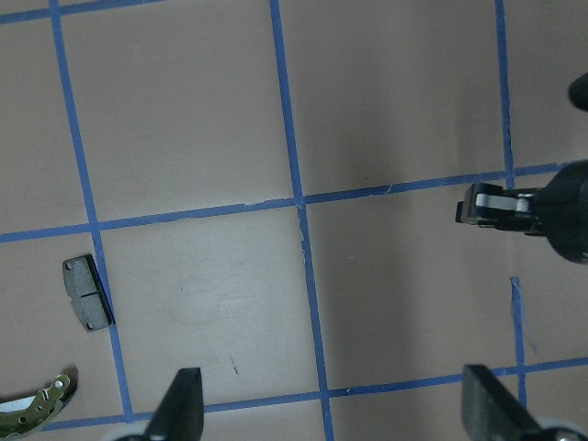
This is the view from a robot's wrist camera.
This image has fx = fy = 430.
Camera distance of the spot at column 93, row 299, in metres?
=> 0.493 m.
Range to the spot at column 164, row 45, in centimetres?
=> The depth is 46.9 cm.
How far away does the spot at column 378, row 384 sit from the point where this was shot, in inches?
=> Estimated at 20.4 in.
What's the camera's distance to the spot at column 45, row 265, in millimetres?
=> The spot at column 45, row 265 sits about 499 mm away.
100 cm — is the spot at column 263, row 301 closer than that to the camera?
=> yes
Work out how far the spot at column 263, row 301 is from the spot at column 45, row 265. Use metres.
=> Straight line: 0.259 m.
